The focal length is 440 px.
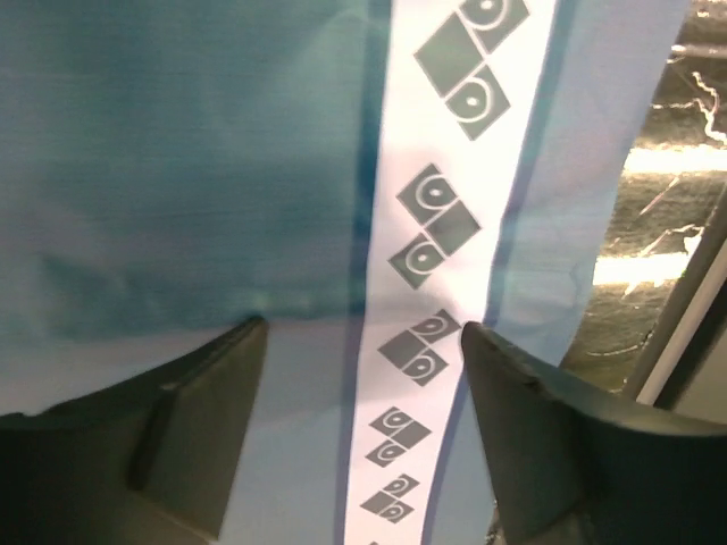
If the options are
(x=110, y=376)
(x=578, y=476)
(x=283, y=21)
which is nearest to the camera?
(x=578, y=476)

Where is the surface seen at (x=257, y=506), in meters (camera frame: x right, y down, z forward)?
(-0.051, 0.109, 0.207)

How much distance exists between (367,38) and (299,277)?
2.87 inches

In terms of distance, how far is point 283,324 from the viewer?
0.153 metres

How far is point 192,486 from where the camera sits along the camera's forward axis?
9.5 centimetres

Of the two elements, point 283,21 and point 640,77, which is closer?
point 283,21

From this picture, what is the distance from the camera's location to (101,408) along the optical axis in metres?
0.075

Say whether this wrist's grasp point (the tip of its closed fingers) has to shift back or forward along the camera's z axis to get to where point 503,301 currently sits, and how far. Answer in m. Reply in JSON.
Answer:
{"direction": "forward", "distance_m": 0.021}

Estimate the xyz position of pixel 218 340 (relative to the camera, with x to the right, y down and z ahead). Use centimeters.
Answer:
(-4.1, 1.8, 12.3)

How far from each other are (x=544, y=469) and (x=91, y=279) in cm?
12.9

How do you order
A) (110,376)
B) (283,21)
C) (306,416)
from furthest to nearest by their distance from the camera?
(306,416) > (110,376) > (283,21)

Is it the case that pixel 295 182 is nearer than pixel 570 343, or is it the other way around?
pixel 295 182

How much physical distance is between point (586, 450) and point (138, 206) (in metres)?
0.120

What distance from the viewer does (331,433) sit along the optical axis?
7.49 inches

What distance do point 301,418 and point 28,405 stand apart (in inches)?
3.74

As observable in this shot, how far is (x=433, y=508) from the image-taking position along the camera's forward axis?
0.243m

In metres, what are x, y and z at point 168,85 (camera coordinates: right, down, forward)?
(-0.048, -0.047, 0.108)

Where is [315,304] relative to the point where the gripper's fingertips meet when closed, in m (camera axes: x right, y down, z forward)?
(-0.015, -0.010, 0.003)

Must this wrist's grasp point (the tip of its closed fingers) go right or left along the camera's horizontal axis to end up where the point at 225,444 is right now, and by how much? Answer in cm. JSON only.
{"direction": "left", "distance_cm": 3.5}

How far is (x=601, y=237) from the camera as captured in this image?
0.541 ft

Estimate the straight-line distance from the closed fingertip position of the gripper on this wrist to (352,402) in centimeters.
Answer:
4.7

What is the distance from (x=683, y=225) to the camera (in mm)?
171

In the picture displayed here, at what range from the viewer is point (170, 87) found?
0.355 feet

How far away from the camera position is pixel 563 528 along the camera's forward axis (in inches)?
3.03

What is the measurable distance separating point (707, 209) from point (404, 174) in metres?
0.126

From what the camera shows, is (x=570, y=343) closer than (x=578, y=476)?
No
